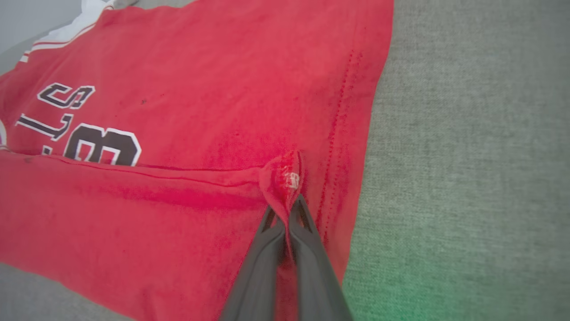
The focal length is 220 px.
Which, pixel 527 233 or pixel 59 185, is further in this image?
pixel 59 185

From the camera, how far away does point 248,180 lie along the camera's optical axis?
0.109 m

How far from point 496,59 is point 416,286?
12.0cm

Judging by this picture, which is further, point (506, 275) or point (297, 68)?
point (297, 68)

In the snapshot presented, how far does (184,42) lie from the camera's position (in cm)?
16.5

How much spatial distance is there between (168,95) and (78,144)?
8.2 cm

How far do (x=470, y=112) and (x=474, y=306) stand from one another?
85 mm

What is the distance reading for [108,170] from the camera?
137mm

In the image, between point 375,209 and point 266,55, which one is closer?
point 375,209

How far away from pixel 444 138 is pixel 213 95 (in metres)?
0.130

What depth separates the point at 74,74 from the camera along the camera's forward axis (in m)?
0.198

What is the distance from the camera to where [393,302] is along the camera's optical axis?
90mm

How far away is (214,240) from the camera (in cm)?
10.9

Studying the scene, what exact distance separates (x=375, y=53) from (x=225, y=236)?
12.7 centimetres

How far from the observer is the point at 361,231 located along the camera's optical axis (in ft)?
0.328

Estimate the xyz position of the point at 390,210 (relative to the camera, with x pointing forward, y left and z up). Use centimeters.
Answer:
(9.9, -4.9, -2.3)

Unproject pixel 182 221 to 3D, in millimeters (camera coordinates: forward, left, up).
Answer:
(117, 55, -33)

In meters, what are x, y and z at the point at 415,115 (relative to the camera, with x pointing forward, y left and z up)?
(0.110, -0.066, 0.023)

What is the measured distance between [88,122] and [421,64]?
233mm

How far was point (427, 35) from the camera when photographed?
0.124 meters

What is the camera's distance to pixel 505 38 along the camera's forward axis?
11.1cm
